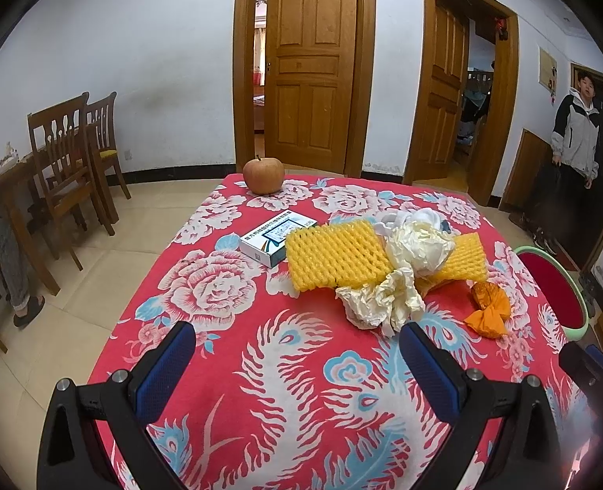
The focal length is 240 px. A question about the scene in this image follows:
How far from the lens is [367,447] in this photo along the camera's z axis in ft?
0.378

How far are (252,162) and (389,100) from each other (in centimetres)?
156.0

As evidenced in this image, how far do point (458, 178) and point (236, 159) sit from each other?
243.9 cm

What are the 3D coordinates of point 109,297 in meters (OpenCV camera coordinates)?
(-0.914, 0.241, 0.865)

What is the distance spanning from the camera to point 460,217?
15.41 inches

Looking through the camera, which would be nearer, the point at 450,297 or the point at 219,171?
the point at 450,297

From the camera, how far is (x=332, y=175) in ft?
6.487

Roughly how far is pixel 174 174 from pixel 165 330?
2.083 metres

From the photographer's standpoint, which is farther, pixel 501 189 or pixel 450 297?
pixel 501 189

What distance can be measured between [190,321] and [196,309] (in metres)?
0.014

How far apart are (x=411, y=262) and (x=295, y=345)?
0.376 feet

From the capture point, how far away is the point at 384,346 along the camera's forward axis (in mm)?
184

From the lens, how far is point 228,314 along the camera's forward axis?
0.206 m

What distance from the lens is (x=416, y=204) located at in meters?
0.412

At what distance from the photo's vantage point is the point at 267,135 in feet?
6.890

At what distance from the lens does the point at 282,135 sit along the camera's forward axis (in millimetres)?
2048

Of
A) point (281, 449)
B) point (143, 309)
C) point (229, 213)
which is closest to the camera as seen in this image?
point (281, 449)

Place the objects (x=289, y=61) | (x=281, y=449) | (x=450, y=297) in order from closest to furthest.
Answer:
(x=281, y=449), (x=450, y=297), (x=289, y=61)

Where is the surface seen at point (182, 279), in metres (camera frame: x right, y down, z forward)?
(-0.129, 0.036, 0.238)

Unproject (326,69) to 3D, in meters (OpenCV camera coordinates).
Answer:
(0.200, -1.400, 1.557)

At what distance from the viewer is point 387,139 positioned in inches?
63.76

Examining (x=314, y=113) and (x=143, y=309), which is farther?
(x=314, y=113)

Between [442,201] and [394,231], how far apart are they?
34.0 centimetres
